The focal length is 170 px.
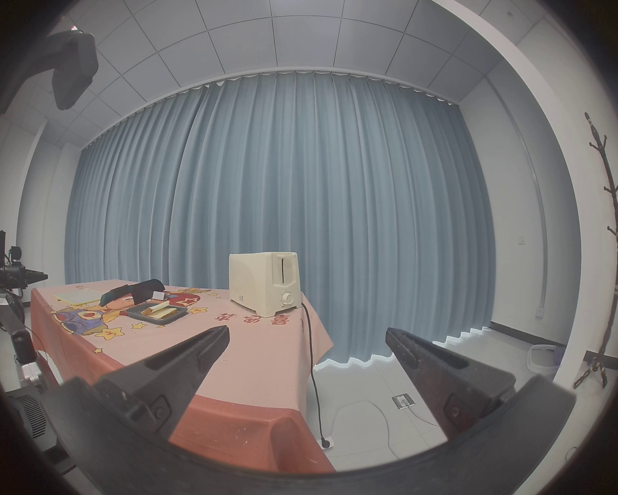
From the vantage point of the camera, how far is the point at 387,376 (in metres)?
0.980

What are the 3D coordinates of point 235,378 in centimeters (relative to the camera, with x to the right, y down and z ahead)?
(-9.1, 16.4, 16.8)

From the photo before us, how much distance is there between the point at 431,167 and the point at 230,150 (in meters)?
1.826

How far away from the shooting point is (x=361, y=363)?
46.77 inches

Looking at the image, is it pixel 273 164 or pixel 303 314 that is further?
pixel 273 164

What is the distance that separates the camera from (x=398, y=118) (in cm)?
128.5

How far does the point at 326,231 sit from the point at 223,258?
2.648 ft

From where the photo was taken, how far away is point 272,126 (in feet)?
4.084

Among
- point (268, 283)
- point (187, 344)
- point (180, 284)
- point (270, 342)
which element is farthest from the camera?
point (180, 284)

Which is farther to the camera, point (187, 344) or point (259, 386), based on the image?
point (259, 386)

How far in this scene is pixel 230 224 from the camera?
47.66 inches

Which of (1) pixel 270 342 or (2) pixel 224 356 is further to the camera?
(1) pixel 270 342

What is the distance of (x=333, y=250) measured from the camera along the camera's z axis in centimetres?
123.4

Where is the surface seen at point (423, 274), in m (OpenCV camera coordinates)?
(0.957, 0.224, 1.220)

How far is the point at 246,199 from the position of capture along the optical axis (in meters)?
1.220

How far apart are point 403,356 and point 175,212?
1.640 m

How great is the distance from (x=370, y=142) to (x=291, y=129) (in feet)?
2.275

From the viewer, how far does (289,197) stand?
1.203 meters

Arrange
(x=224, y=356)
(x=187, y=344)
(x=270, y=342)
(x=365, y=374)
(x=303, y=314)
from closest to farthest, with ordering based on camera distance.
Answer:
(x=187, y=344), (x=224, y=356), (x=270, y=342), (x=303, y=314), (x=365, y=374)

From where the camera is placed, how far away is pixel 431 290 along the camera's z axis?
3.968 ft

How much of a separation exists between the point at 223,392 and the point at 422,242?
5.013 ft

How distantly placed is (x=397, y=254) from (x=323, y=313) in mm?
736

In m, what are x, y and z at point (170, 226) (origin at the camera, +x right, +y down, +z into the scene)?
(-1.142, -0.179, 1.147)
